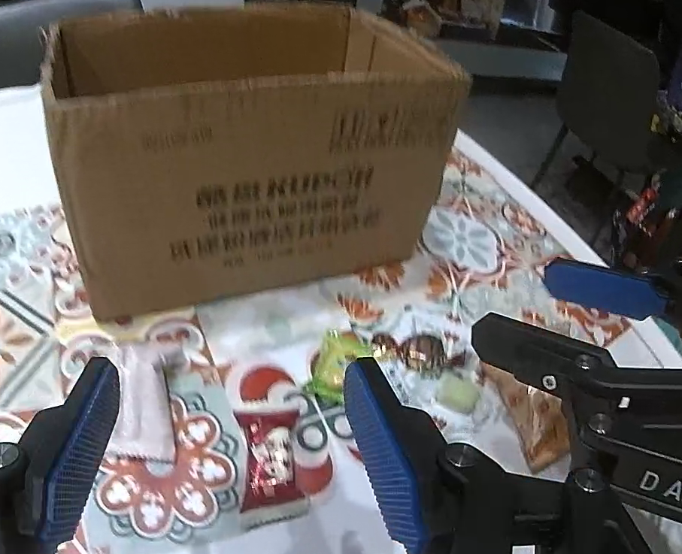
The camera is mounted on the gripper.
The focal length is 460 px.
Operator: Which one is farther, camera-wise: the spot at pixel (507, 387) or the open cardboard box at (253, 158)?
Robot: The spot at pixel (507, 387).
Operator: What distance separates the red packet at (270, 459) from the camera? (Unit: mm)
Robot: 206 mm.
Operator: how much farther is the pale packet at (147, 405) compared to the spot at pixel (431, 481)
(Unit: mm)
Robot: 129 mm.
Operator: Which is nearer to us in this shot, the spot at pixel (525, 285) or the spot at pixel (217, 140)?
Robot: The spot at pixel (217, 140).
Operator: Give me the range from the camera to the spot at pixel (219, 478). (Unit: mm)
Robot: 211 mm.
